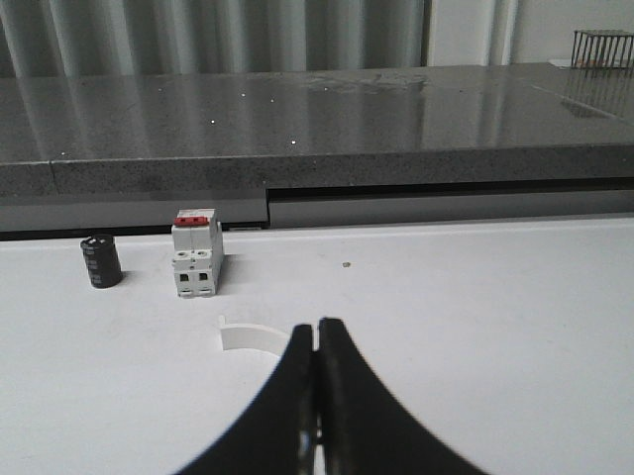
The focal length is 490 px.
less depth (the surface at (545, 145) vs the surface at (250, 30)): the surface at (545, 145)
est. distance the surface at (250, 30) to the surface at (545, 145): 68.2cm
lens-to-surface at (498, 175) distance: 56.2cm
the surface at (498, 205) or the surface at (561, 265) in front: the surface at (561, 265)
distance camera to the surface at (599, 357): 38.3cm
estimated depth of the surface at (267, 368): 38.0cm
